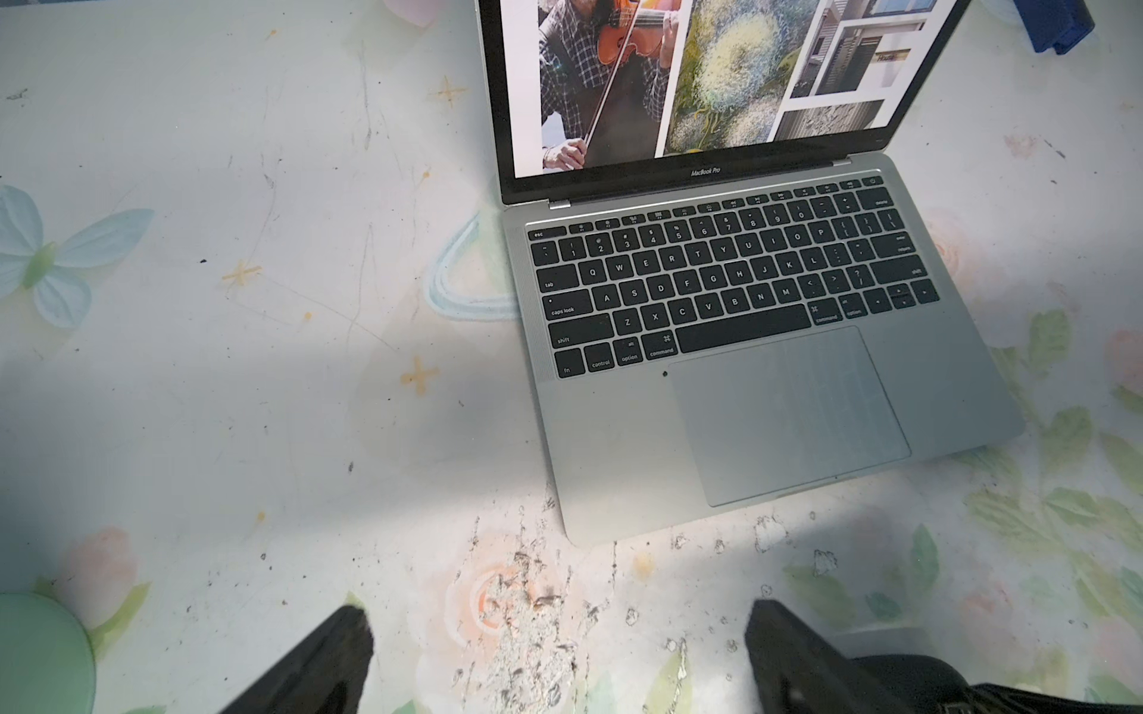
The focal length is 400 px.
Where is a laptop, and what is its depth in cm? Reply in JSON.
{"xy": [759, 353], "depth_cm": 26.5}
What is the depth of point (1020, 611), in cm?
23.9
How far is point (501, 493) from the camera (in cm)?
23.7
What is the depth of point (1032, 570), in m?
0.246
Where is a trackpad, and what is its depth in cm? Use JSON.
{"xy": [787, 415], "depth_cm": 25.5}
